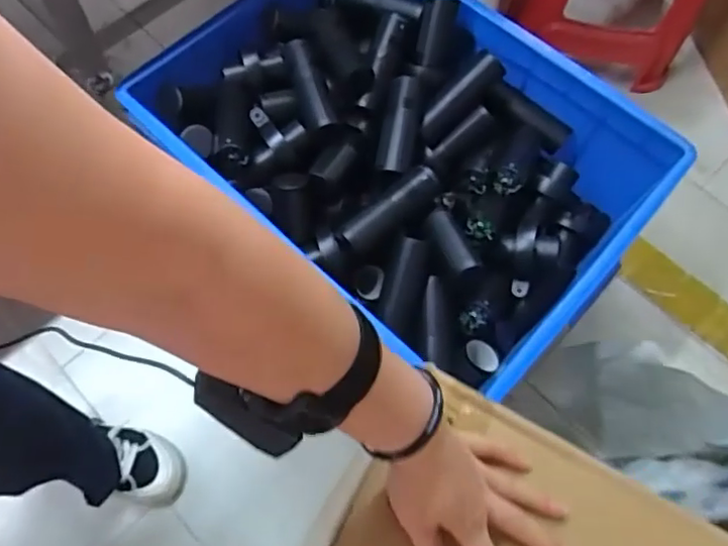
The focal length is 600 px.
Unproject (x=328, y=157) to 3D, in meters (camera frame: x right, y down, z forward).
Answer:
(-0.055, -0.178, 0.916)

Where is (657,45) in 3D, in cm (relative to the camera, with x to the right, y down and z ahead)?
(64.1, -50.0, 133.5)

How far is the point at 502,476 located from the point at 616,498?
8.8 cm

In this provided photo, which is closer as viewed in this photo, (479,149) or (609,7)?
(479,149)

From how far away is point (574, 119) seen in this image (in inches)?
40.94

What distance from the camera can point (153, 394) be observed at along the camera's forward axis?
3.399ft

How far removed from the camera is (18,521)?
99.1 cm

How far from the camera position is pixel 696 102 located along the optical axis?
4.888 feet

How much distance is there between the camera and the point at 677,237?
4.580 ft

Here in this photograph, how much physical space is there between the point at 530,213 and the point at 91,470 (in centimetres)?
81.0

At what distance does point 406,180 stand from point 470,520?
0.545 metres

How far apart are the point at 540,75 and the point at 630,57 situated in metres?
0.482

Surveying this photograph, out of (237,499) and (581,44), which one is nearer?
(237,499)

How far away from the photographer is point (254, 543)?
97.1cm

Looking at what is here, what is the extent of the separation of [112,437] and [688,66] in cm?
152.8

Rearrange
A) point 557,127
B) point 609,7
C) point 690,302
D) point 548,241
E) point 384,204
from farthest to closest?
point 609,7 > point 690,302 > point 557,127 > point 548,241 > point 384,204

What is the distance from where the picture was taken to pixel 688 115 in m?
1.492

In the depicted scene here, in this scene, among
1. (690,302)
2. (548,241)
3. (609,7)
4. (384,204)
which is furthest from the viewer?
(609,7)

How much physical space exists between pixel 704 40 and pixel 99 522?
165.6cm

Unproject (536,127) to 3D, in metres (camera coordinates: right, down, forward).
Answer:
(0.298, -0.254, 1.054)

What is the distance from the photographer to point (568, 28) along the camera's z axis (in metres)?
1.328

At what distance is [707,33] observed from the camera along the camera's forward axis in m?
1.470

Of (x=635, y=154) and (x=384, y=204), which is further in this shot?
(x=635, y=154)
